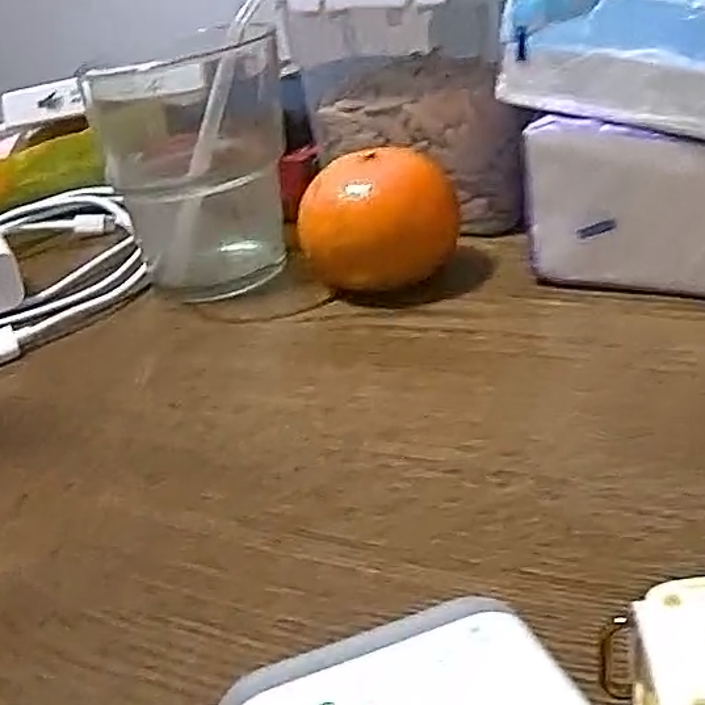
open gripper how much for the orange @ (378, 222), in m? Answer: about 0.063 m
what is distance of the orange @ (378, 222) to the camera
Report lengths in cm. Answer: about 36.1 cm
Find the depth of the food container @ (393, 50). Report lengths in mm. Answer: about 387 mm
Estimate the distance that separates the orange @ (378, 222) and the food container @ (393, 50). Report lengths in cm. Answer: about 8.9 cm
